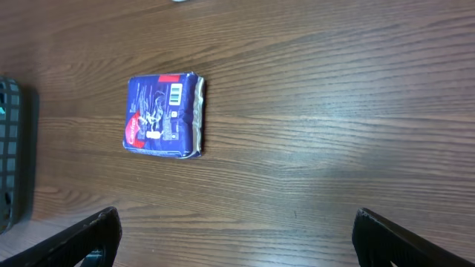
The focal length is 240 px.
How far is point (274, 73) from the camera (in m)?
0.368
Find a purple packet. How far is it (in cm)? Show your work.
Location: (162, 133)
Edge pixels: (161, 155), (165, 74)
Size in the image = √((165 − 161)² + (155 − 74)²) = 81 px
Real size ≈ 12.7 cm
Depth = focal length × real size / size in the image = 240 × 12.7 / 81 = 37.6 cm
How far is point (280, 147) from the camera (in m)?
0.359
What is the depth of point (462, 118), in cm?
28.1
